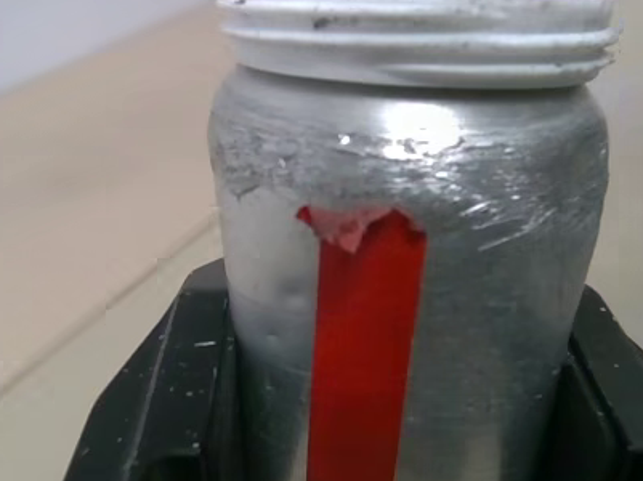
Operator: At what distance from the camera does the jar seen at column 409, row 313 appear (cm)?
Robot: 5.9 cm or so.
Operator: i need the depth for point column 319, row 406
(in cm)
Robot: I'd estimate 6.3 cm.
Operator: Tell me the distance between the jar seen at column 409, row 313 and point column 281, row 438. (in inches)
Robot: Close to 0.9 in.
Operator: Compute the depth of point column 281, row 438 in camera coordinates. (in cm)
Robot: Roughly 7.0 cm from the viewpoint.
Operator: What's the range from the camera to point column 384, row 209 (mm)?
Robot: Depth: 57 mm.
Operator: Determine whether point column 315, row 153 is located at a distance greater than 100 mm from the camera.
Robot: No
